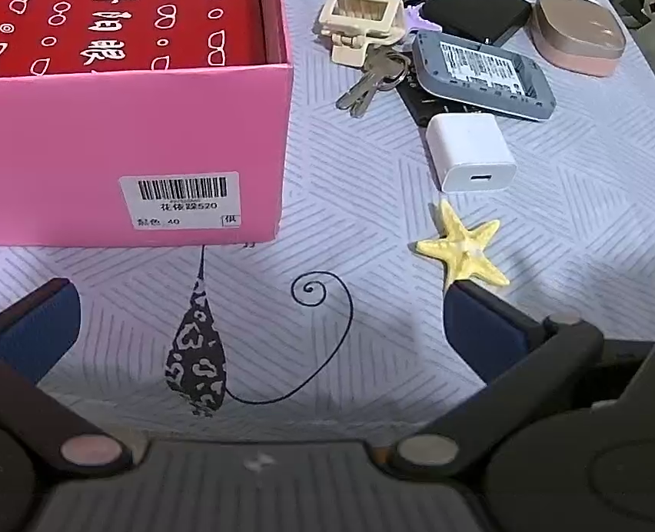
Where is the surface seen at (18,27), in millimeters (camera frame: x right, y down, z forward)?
(-199, -149, 310)

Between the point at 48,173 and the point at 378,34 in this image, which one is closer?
the point at 48,173

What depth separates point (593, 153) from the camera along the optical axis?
344mm

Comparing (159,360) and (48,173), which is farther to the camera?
(159,360)

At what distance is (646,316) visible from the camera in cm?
28.1

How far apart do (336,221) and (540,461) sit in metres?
0.242

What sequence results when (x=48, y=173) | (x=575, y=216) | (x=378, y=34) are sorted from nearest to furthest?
(x=48, y=173)
(x=575, y=216)
(x=378, y=34)

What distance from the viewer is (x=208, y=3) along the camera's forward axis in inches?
13.37

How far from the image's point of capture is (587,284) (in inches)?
11.43

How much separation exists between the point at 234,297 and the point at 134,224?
0.189 ft

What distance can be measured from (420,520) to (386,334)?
21.4 cm

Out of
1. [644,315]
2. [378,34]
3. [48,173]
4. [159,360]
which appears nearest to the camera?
[48,173]

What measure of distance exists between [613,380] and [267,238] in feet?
0.684

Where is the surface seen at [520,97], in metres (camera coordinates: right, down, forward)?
(0.124, -0.101, 0.340)

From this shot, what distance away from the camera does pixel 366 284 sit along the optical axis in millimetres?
278

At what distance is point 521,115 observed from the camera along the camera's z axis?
35.5 centimetres

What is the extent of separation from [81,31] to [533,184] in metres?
0.296

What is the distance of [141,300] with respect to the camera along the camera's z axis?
0.260 meters

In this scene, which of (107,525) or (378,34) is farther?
(378,34)

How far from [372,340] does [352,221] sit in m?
0.067

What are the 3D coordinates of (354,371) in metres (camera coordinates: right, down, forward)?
(0.012, 0.047, 0.255)

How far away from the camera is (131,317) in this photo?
25.5cm

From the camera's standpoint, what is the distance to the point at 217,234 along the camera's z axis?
0.270 meters
